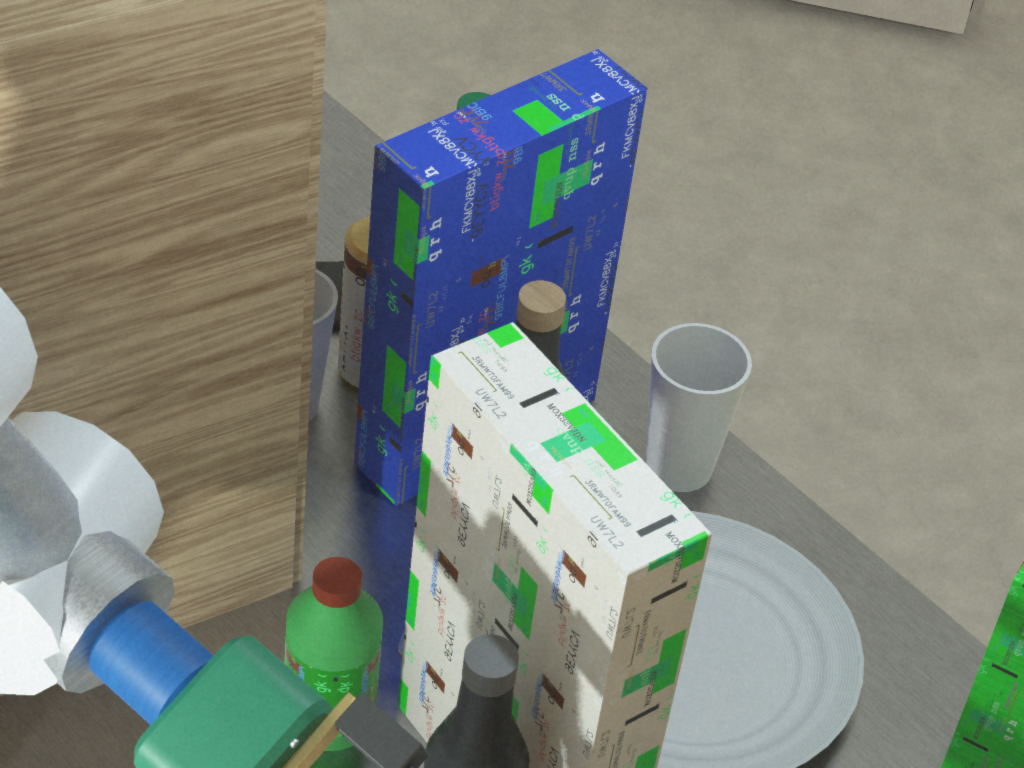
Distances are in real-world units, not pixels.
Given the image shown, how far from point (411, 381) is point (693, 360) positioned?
0.223 m

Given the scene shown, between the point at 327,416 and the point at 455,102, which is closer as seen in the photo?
the point at 327,416

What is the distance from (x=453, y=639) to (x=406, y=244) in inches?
10.10

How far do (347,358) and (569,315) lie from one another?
0.582 feet

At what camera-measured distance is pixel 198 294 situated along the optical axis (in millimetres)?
1327

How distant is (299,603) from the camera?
4.653 ft

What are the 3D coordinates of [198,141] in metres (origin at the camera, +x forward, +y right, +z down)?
(1.247, -0.170, -0.132)

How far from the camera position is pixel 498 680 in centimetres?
124.1

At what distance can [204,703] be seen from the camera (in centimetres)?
114.5

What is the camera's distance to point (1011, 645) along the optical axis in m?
1.399

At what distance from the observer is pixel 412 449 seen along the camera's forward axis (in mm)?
1595

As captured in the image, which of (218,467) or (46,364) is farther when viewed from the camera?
(218,467)

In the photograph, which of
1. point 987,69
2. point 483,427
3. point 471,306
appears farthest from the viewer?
point 987,69

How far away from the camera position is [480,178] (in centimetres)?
145.2

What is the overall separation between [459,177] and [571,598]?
12.63 inches

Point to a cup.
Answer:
(689, 413)

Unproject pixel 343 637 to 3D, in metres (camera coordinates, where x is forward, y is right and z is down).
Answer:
(1.405, -0.103, 0.155)

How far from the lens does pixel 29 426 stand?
121.7 cm
